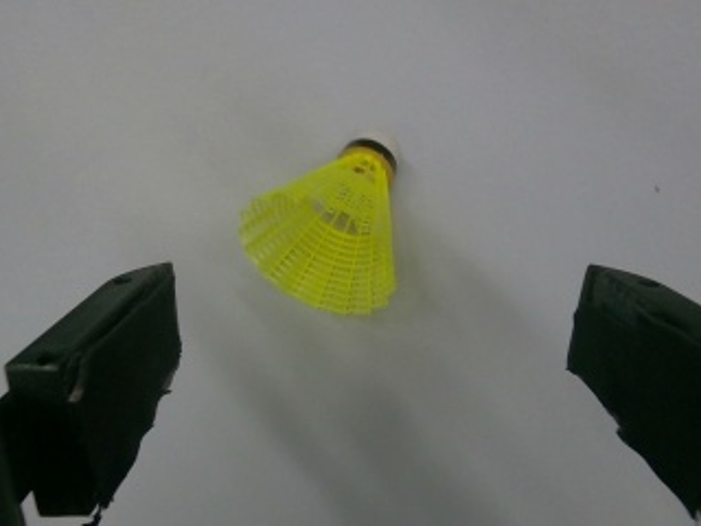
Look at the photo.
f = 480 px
how far away is the point at (119,165) from the camera in this shot
In inches, please. Number only.

8.6

I'm wondering how far the point at (366,375) is from the point at (139,246). In inches, please. Number only.

4.5

What is the true 3D distance from the point at (119,165) to the point at (358,69) (inches)? Number only.

5.1

Find the real distance, not the image one, between the point at (31,163) and the point at (621,292). In inches, please. Number only.

9.6

From where the camera sits, does the point at (621,292) lie nearer than the point at (204,275)?

yes

How far into the scene is the point at (366,375), counting from the camera (inches)? Number only.

7.7

Which is further off, the point at (358,69) or the point at (31,163)?

point at (358,69)

What is the distance between the camera and the point at (139,246) (inches)? Number only.

8.1

